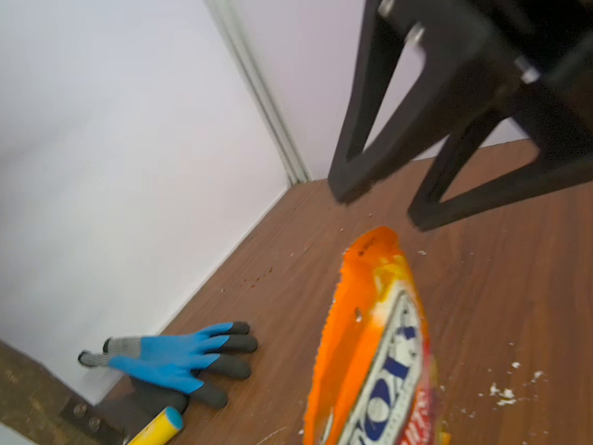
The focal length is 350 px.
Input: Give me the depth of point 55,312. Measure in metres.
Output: 0.466 metres
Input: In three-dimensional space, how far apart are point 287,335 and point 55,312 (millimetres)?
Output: 328 millimetres
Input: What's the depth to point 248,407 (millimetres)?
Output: 314 millimetres
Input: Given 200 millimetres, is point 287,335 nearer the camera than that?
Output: no
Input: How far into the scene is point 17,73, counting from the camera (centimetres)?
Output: 45.7 centimetres
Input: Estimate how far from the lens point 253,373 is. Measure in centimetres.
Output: 34.6 centimetres
